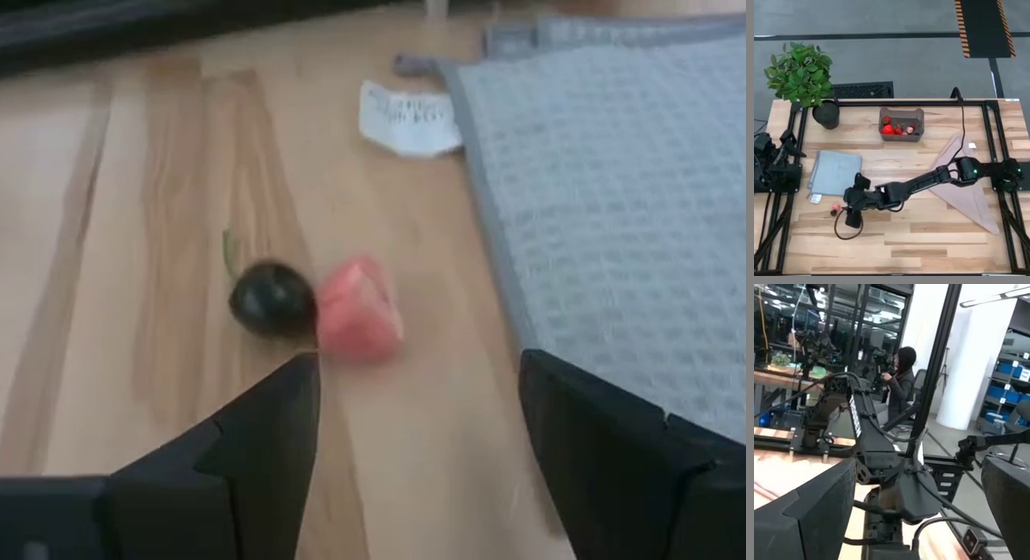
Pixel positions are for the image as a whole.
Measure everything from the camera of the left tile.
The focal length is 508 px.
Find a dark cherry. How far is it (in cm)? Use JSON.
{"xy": [273, 296], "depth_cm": 14.8}
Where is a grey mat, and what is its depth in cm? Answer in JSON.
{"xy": [682, 219], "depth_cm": 16.1}
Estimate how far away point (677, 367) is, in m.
0.136
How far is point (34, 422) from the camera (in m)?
0.154
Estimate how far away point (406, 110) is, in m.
0.211
